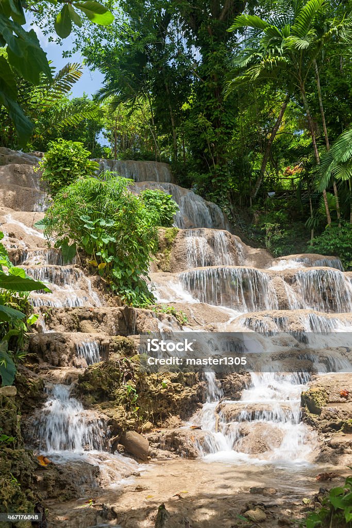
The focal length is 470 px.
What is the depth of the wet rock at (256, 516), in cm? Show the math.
Edges: (244, 515), (266, 515)
True size ≈ 14.3 cm
Apparent size = 266 - 244 = 22 px
Depth = focal length · true size / apparent size = 470 · 14.3 / 22 = 305.5 cm
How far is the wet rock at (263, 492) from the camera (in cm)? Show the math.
Edges: (249, 490), (277, 492)
True size ≈ 21.3 cm
Apparent size = √((277 - 249)² + (492 - 490)²) = 28 px
Depth = focal length · true size / apparent size = 470 · 21.3 / 28 = 357.5 cm
